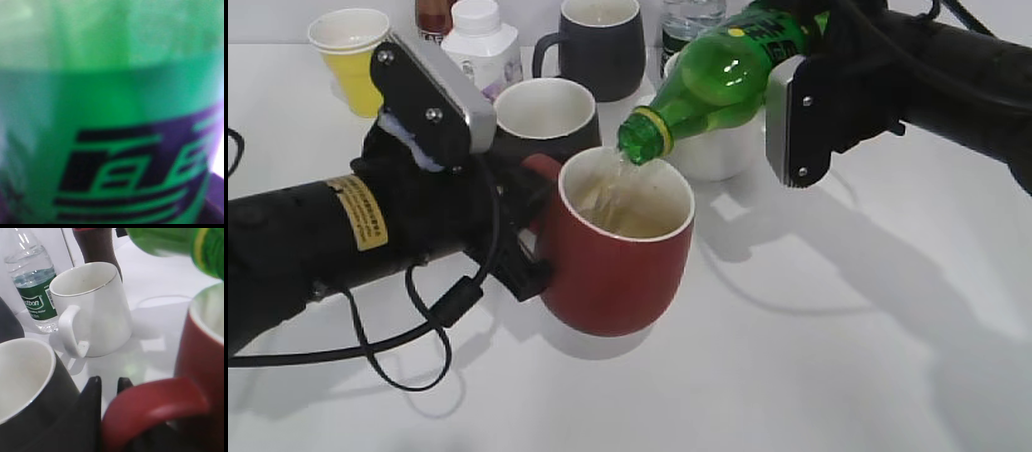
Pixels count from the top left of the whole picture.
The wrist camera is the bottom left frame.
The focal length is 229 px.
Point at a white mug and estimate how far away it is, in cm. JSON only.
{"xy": [92, 307], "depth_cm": 23.9}
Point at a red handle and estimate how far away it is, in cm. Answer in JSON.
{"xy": [150, 402], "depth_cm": 7.0}
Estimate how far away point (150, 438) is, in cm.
6.7
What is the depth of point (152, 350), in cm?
26.3
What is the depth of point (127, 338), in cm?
28.2
